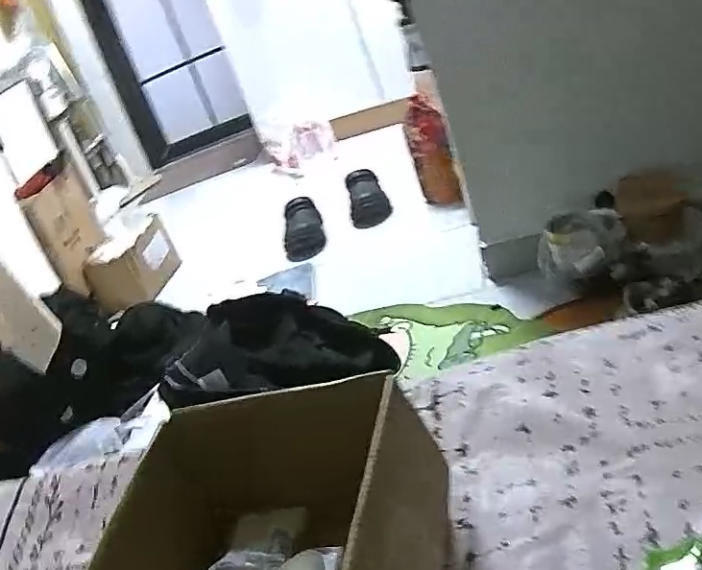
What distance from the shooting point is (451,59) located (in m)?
1.276

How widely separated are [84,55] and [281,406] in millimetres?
3119

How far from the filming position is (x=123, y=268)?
76.81 inches

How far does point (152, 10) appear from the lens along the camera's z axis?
2959mm

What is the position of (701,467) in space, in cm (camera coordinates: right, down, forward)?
(18.7, 9.5, 34.3)

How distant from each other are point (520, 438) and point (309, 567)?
0.524 feet

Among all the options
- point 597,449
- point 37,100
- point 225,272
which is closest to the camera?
point 597,449

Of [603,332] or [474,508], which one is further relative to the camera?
[603,332]

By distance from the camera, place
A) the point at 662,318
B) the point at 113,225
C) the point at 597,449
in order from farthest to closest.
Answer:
the point at 113,225 → the point at 662,318 → the point at 597,449

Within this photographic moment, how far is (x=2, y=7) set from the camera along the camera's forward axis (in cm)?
285.8

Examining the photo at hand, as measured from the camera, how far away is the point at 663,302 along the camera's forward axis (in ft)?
3.320

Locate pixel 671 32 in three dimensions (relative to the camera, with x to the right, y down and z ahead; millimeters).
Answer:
(562, -492, 1180)

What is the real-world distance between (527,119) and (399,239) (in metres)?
0.549

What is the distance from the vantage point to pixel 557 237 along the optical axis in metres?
1.261

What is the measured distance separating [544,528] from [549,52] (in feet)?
3.529

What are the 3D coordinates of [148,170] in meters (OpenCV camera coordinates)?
(-0.960, -0.556, 3.271)

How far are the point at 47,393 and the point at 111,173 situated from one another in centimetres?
199.9

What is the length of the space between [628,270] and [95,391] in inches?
43.95

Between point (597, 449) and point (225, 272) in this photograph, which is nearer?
point (597, 449)

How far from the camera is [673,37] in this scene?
3.882 ft

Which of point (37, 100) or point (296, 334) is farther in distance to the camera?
point (37, 100)

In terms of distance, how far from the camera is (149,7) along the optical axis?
9.708 ft

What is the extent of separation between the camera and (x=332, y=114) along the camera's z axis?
2.608 meters
